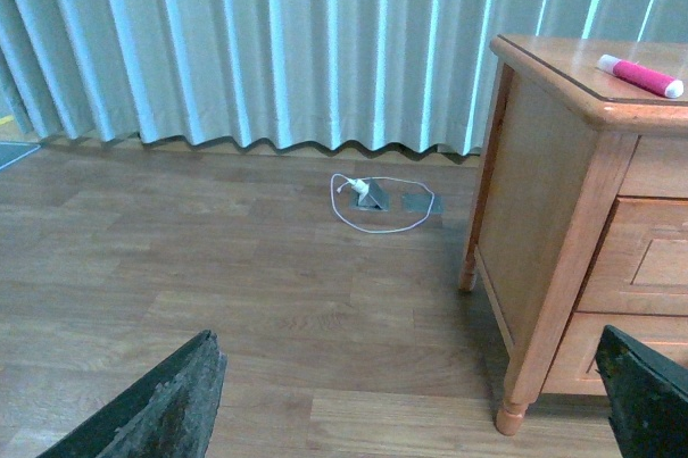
[request] Side offset from my fingertips to the pink marker?
[reply] Right: 0.262m.
